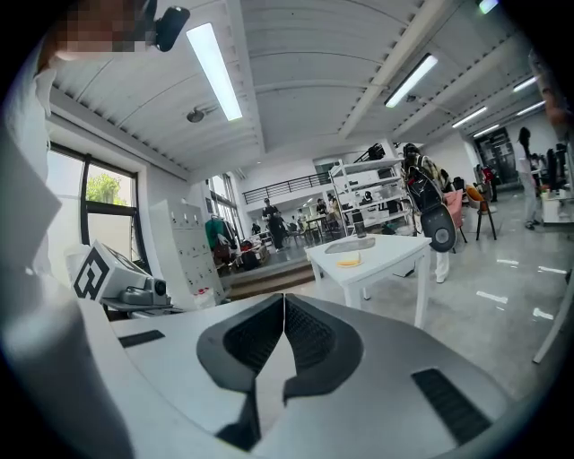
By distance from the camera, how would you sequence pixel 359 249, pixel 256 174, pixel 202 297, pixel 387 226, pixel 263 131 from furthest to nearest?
1. pixel 256 174
2. pixel 387 226
3. pixel 263 131
4. pixel 202 297
5. pixel 359 249

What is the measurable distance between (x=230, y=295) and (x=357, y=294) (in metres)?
2.363

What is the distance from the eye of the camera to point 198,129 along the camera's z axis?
5.519 feet

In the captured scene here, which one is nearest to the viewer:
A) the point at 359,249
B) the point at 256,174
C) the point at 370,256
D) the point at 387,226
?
the point at 370,256

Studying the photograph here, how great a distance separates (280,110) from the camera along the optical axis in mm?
1866

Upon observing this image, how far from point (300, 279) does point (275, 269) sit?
0.728 m

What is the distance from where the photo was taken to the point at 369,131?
2839 millimetres

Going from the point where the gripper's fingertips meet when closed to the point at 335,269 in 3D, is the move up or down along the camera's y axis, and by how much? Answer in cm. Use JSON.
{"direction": "down", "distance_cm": 15.7}

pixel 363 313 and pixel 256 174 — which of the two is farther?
pixel 256 174

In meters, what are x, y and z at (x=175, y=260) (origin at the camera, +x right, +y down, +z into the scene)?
(-1.517, 0.455, 1.522)

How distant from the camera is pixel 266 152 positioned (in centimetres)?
280.0

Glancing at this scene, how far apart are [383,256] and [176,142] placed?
3.103 m

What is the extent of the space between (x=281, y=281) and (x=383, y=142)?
444.7 centimetres

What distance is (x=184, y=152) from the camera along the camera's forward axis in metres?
2.061

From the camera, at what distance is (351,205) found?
272.2 cm

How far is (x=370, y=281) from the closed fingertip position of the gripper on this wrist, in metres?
0.573

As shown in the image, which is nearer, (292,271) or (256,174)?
(292,271)

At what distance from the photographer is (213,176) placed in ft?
9.228

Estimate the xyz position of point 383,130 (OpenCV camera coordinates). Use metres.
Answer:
(2.699, -2.697, 2.802)

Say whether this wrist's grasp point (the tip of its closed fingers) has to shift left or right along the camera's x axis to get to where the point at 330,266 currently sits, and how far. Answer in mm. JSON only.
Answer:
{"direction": "right", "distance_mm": 243}

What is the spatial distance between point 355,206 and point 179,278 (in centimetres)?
313.3

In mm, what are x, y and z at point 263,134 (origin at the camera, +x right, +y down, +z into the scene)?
(-461, -1850, 2385)

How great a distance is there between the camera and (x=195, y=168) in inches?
106.45

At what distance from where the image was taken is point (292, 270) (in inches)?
100.76

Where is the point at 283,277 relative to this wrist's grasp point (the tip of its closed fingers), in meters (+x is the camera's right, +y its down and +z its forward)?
(-0.040, 0.902, 2.373)

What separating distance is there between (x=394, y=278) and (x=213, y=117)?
3447 millimetres

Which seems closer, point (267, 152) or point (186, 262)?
point (186, 262)
